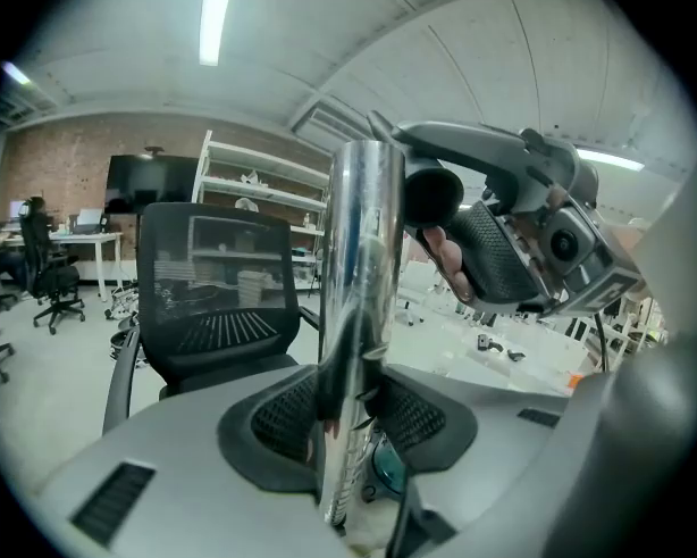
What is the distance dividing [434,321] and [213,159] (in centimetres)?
448.0

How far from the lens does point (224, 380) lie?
440mm

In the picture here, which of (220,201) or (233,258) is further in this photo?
(220,201)

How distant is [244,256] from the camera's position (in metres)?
0.526

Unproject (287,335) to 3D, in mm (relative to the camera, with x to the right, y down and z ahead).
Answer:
(-232, 218, 619)

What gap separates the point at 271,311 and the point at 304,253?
2.288 m

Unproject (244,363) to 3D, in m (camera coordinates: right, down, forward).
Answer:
(-0.389, 0.315, 0.548)

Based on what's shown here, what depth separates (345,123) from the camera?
7.215 feet

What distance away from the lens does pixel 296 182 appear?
285.0cm

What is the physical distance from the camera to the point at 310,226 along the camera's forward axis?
2653 millimetres

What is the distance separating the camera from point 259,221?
568 mm

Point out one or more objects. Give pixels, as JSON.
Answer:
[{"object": "wand", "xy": [363, 324]}]

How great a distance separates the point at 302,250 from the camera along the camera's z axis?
8.918 ft

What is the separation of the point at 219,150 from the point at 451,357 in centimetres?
385.9

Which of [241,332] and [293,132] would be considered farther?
[293,132]

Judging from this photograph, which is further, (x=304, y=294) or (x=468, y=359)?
(x=304, y=294)

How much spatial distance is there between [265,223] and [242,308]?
1.030ft

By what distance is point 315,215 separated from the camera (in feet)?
10.633
